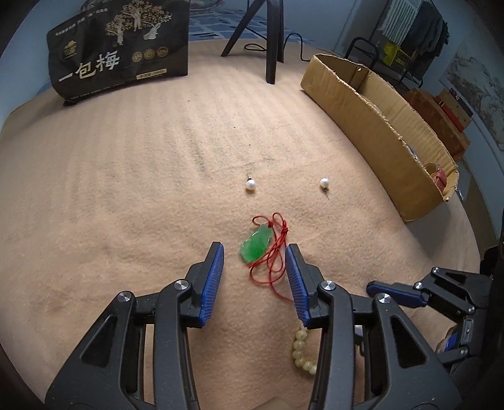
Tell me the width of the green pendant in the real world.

I'd estimate 1.5 cm.

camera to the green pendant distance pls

13.4 cm or so.

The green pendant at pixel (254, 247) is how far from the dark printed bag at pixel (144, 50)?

Roughly 28.9 cm in a straight line.

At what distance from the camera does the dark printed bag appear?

Approximately 17.9 cm.

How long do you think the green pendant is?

My estimate is 3.0 cm.

